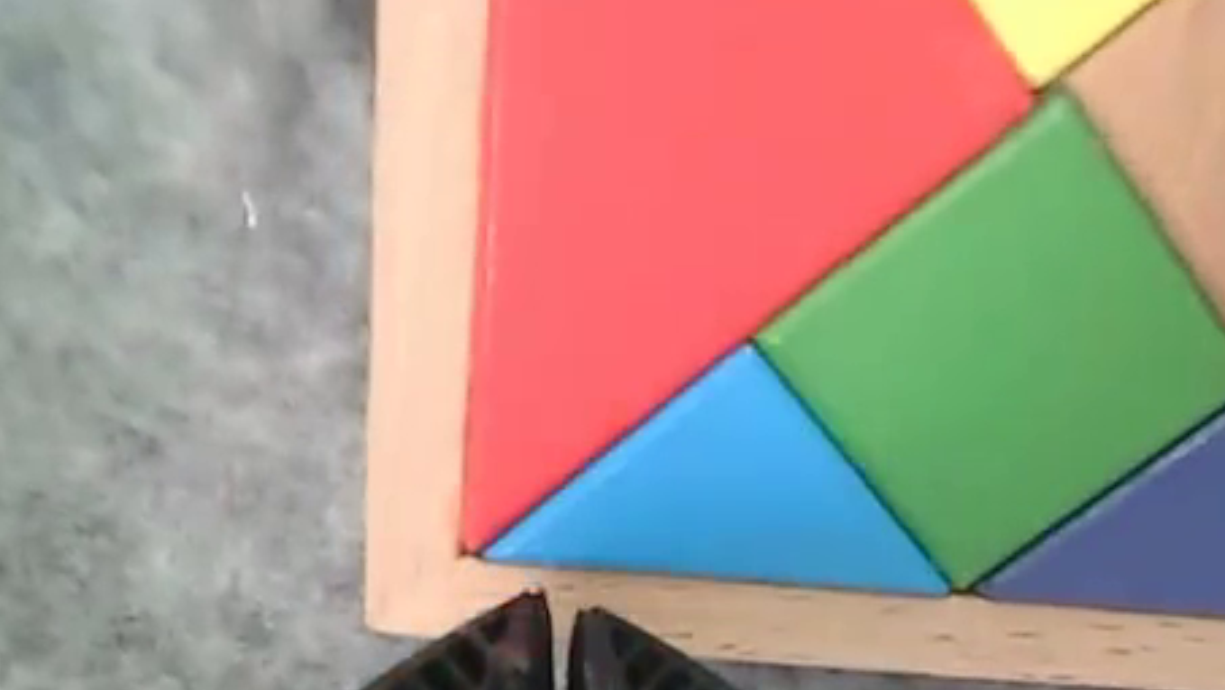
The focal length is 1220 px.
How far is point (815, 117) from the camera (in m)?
0.13
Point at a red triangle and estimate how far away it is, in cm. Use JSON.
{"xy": [745, 63], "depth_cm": 12.5}
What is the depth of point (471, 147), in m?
0.13
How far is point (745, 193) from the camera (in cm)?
12.9
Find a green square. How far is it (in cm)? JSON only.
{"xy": [1020, 345], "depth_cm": 13.4}
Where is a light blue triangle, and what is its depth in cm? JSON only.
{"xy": [731, 488], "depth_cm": 13.8}
